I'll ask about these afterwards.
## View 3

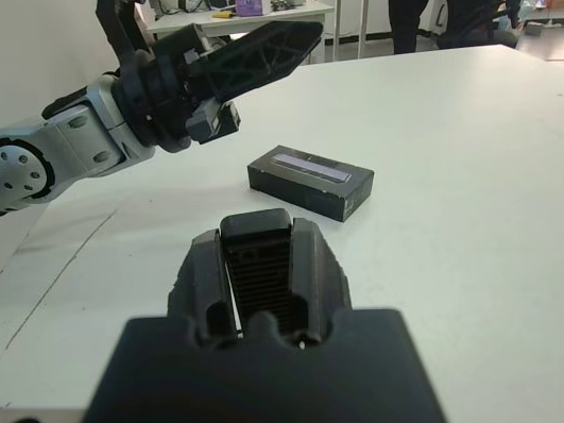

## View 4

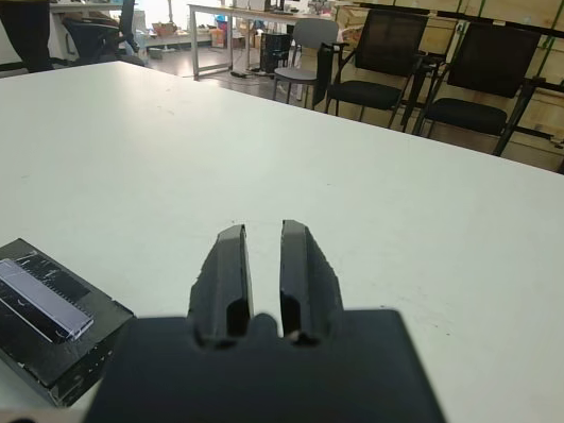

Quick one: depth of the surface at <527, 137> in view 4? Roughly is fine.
2218 millimeters
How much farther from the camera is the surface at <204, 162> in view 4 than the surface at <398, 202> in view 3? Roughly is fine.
110 millimeters
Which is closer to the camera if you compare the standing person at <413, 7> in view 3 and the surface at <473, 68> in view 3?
the surface at <473, 68> in view 3
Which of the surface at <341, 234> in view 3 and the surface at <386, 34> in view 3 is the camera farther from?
the surface at <386, 34> in view 3
